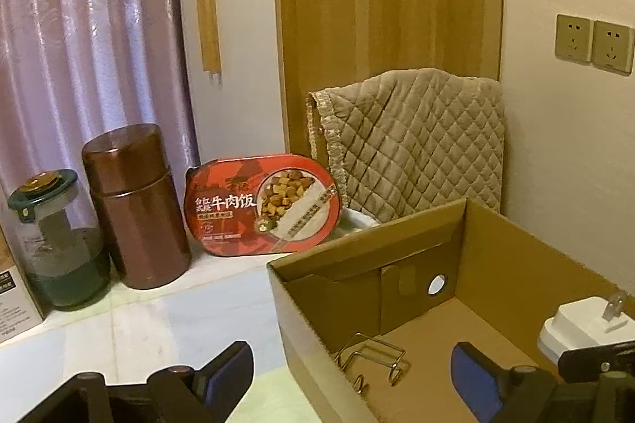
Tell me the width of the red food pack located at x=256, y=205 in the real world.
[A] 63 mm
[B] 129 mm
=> B
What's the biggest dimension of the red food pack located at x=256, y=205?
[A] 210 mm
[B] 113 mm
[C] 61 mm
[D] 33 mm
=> A
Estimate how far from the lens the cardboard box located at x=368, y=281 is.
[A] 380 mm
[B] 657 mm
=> A
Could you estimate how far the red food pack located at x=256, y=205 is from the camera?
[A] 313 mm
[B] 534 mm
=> B
